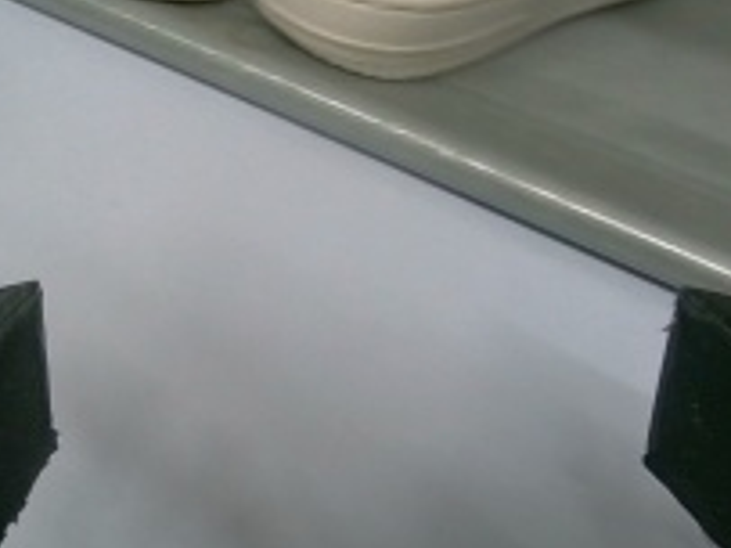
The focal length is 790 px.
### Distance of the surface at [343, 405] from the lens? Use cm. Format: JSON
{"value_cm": 13.2}

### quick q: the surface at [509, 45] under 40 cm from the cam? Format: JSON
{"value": true}

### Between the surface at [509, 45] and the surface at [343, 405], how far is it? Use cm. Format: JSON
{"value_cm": 10.5}

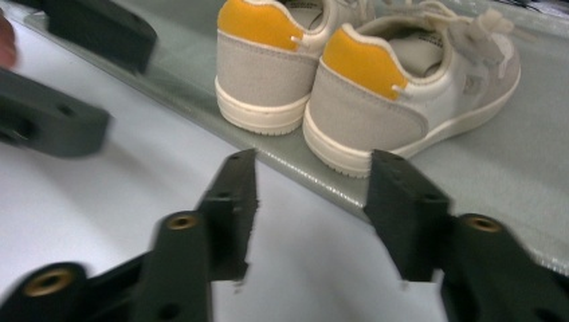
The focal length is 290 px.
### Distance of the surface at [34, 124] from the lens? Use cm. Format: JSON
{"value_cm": 7.9}

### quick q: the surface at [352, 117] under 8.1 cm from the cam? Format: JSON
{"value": false}

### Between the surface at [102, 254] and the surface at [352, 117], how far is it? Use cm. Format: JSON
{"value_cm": 13.3}

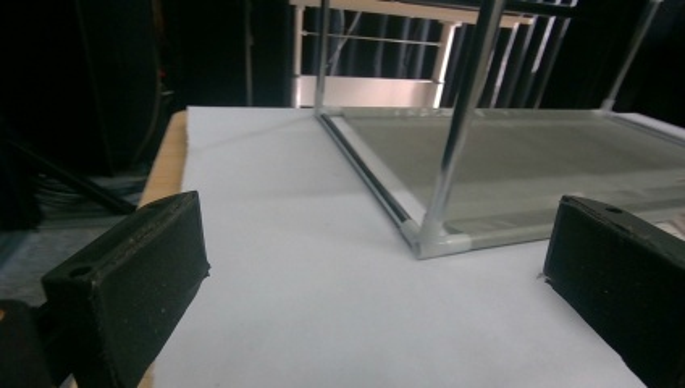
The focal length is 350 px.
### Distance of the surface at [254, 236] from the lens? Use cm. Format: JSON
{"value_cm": 20.9}

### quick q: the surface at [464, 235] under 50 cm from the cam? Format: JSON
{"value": true}

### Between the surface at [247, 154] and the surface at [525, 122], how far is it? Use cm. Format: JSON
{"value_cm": 38.9}

